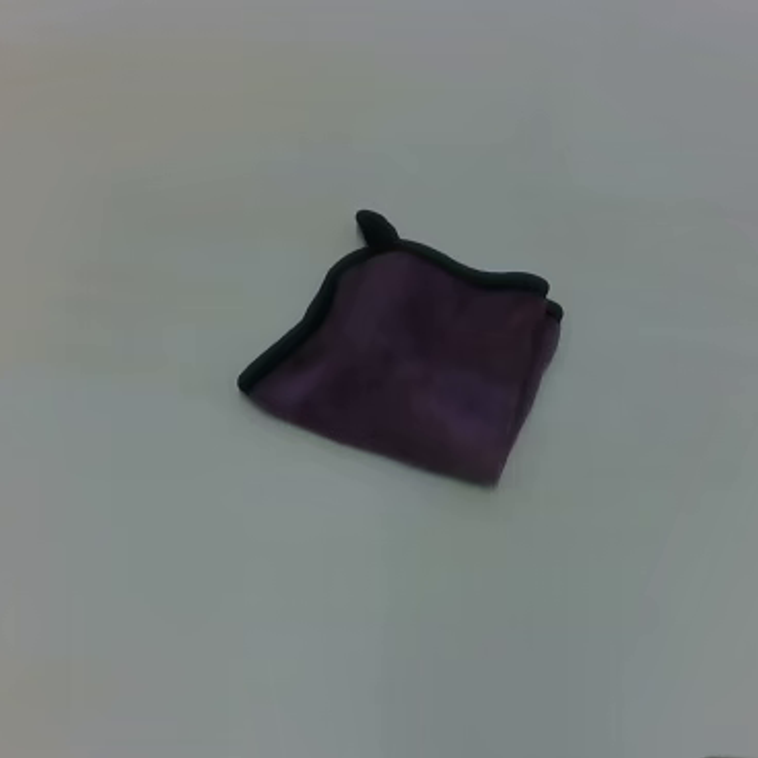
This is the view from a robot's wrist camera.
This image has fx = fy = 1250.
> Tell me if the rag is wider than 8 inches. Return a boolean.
false
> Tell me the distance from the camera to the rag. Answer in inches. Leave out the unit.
22.8
